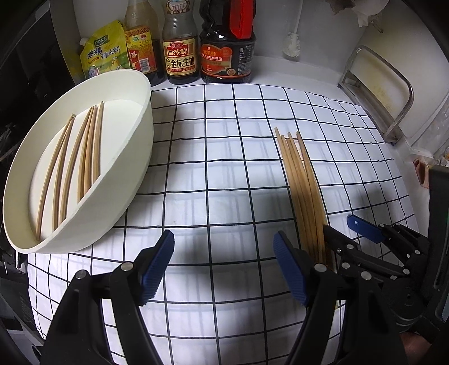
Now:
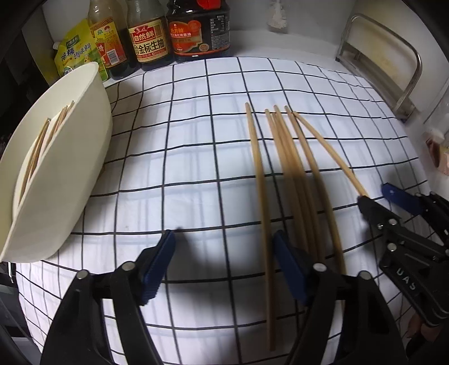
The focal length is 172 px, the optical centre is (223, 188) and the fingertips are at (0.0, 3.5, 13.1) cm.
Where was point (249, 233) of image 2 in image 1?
[272, 227]
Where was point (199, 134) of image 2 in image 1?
[232, 151]
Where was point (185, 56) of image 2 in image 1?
[212, 77]
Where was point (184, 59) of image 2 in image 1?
[210, 79]
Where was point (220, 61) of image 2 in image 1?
[244, 87]
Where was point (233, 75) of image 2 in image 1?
[255, 101]
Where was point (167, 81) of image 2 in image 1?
[199, 100]
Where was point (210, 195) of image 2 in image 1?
[244, 199]
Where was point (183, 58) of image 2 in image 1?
[209, 78]
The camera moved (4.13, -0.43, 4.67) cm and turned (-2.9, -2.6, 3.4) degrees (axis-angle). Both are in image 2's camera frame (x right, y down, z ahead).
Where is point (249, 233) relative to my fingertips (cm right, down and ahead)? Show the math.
In image 1: (272, 227)
Lens distortion: small
Without the rotation = (272, 227) rotated by (2.9, 2.6, -3.4) degrees = (282, 215)
Shift in x = 282 - 249 = 33 px
Pixels from centre = 282 - 223 = 59 px
Depth = (focal length * move right - pixels from centre * move ahead) / shift = (172 * 4.13 - 59 * 4.67) / 33 = (710.36 - 275.53) / 33 = 434.83 / 33 = 13.2 cm
Right of the camera = (x - centre x) * depth / focal length = (249 - 223) * 13.2 / 172 = 2.0 cm
Down from the camera = (y - centre y) * depth / focal length = (233 - 188) * 13.2 / 172 = 3.5 cm
Offset = (right, down, depth) - fingertips = (2.0, 3.5, 13.2) - (0.0, 3.5, 13.1) = (2.0, 0.0, 0.1) cm
Would the fingertips close on that exact spot? maybe
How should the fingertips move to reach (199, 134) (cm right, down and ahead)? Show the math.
In image 1: (232, 151)
Lens distortion: small
Without the rotation = (232, 151) rotated by (2.9, 2.6, -3.4) degrees = (237, 141)
Shift in x = 237 - 199 = 38 px
Pixels from centre = 237 - 223 = 14 px
Depth = (focal length * move right - pixels from centre * move ahead) / shift = (172 * 4.13 - 14 * 4.67) / 38 = (710.36 - 65.38) / 38 = 644.98 / 38 = 17.0 cm
Right of the camera ≈ -2.6 cm
Down from the camera ≈ -5.6 cm
Offset = (right, down, depth) - fingertips = (-2.6, -5.6, 17.0) - (0.0, 3.5, 13.1) = (-2.6, -9.1, 3.9) cm
Would the fingertips close on that exact spot? no
